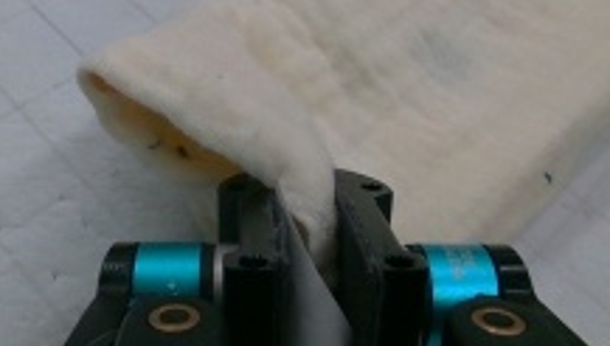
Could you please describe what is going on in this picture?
A black gripper with bright blue cylindrical parts is holding a fold of cream-coloured cloth between its jaws. The rest of the cloth stretches out over a pale surface marked with thin lines.
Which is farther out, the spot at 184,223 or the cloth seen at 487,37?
It would be the cloth seen at 487,37.
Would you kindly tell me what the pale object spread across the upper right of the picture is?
It is a cream-coloured cloth.
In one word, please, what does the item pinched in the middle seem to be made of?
Fabric
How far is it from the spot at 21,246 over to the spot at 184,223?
3.5 centimetres or so.
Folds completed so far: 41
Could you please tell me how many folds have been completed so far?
41 folds
